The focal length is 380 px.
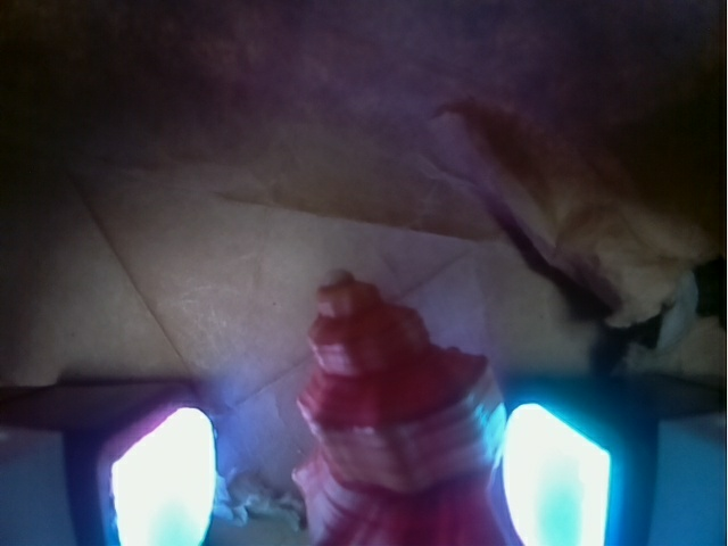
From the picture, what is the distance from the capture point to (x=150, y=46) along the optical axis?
2.67 inches

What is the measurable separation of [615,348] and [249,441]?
80 mm

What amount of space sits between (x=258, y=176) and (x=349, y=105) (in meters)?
0.02

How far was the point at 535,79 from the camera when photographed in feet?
0.22

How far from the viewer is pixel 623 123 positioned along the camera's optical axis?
0.07 m

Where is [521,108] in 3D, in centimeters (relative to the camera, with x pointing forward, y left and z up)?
(6.9, -3.3, 3.2)

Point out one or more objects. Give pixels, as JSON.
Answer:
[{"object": "shell", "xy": [391, 438]}]

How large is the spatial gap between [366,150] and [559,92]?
38 mm

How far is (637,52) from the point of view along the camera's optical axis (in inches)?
2.57

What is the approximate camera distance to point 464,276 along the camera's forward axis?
0.08m

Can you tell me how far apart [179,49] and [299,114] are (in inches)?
1.02

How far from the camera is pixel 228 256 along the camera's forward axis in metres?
0.08

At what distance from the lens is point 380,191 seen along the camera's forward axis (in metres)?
0.07

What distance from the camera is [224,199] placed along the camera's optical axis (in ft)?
0.25

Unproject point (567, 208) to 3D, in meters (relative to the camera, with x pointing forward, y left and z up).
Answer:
(0.071, -0.043, 0.014)
